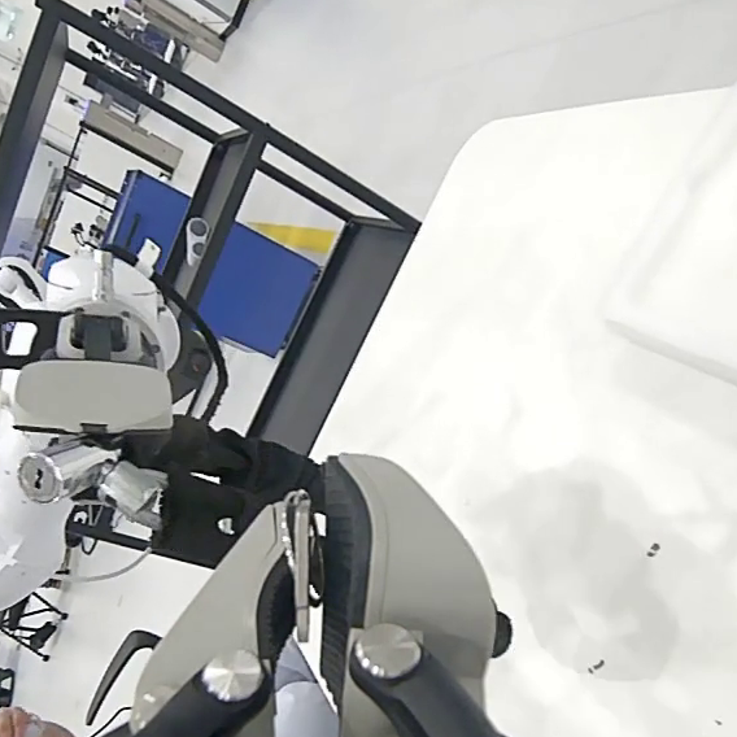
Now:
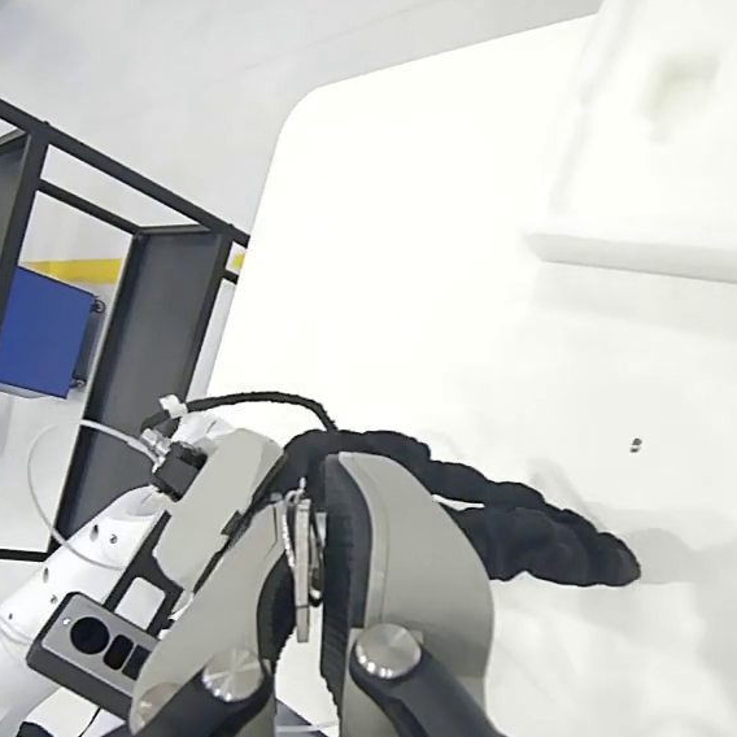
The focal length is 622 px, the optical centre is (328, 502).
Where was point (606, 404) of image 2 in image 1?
[641, 499]
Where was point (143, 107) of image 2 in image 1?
[400, 84]
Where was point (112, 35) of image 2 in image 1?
[388, 8]
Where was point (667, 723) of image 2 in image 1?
out of view
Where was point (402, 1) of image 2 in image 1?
out of view
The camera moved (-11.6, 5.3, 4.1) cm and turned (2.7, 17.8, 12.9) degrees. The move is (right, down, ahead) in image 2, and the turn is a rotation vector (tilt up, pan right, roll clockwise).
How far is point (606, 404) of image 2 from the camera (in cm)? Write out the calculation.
Match in image 1: (641, 499)
Lens distortion: too large to triangulate
Depth ~ 41.3 cm
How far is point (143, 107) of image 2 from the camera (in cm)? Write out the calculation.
Match in image 1: (400, 84)
Lens distortion: too large to triangulate
Depth ~ 253.9 cm
